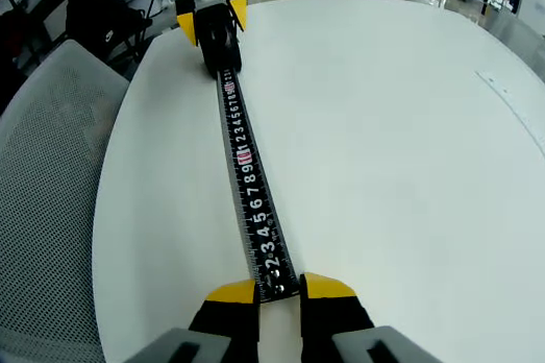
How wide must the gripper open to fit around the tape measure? 2.6 centimetres
